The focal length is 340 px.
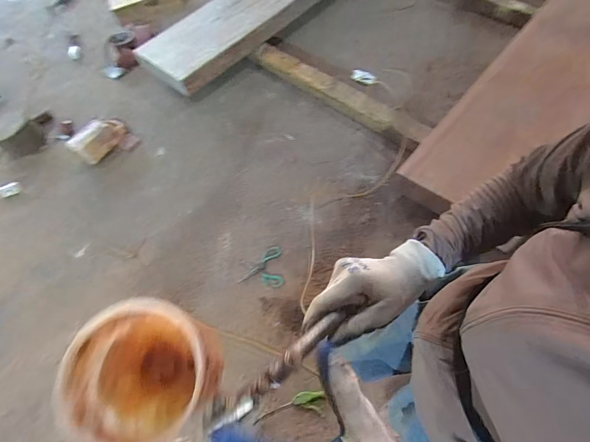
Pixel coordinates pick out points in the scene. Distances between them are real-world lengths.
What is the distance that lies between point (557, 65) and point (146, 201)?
2142mm

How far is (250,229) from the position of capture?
5.316 feet

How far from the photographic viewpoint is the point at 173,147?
198.4 centimetres

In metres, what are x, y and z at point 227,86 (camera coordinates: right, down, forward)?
(-0.413, -0.825, 2.102)

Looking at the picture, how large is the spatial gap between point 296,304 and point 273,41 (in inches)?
72.93

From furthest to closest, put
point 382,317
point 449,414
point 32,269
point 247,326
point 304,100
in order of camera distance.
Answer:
point 304,100, point 32,269, point 247,326, point 449,414, point 382,317

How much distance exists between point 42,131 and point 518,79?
2.551 meters

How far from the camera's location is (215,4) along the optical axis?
2261 millimetres

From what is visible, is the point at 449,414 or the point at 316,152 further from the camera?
the point at 316,152

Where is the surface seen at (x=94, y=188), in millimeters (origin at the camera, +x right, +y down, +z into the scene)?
(-1108, -179, 1890)

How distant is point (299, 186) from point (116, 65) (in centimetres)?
151.1

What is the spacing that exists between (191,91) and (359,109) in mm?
989

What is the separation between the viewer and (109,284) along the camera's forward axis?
154.8 centimetres

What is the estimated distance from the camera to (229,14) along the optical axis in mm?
2231

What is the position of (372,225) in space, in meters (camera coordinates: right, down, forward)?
(0.356, 0.023, 1.569)

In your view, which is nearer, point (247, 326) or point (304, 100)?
point (247, 326)

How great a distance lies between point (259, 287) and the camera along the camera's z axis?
146.0 cm

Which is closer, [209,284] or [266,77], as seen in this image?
[209,284]

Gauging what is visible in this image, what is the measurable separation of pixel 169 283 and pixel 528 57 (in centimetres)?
203.2

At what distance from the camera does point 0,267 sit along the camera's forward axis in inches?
62.30

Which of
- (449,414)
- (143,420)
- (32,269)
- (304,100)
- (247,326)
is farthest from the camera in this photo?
(304,100)

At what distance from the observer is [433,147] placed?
1.498 m

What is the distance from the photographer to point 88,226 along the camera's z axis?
162.0 centimetres
